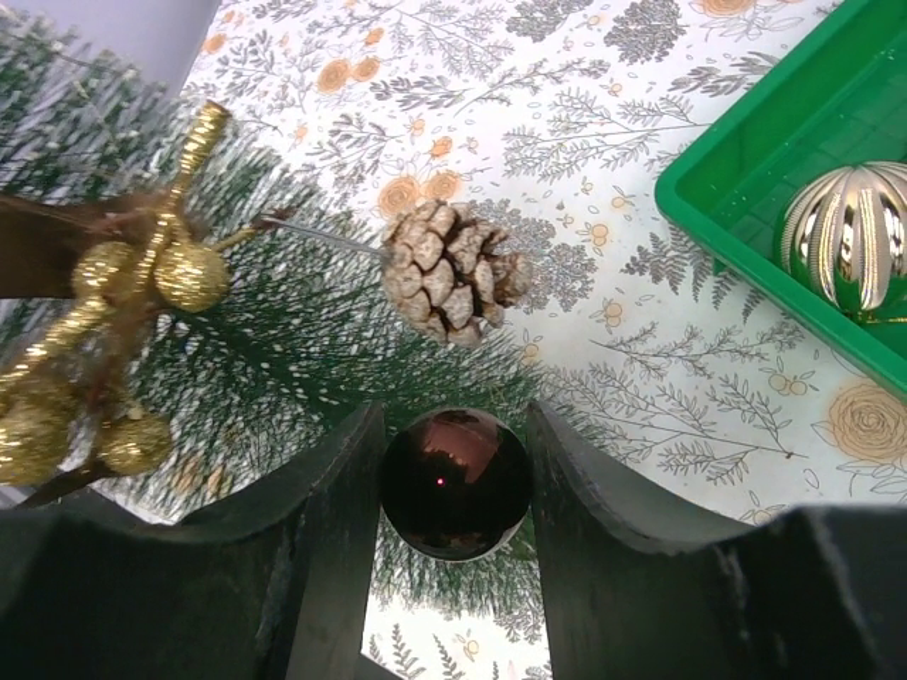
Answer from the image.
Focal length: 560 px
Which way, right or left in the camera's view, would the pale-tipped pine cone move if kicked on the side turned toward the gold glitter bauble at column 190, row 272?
Right.
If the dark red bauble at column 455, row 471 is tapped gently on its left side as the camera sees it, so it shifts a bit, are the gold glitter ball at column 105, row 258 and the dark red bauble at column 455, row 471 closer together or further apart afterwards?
Further apart.
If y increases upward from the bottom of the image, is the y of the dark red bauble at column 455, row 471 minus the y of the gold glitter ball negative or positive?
Negative.
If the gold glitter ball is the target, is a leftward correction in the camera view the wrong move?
No.
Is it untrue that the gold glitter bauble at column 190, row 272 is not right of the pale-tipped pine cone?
No.
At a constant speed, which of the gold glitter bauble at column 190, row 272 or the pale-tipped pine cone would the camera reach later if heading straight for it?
The pale-tipped pine cone.
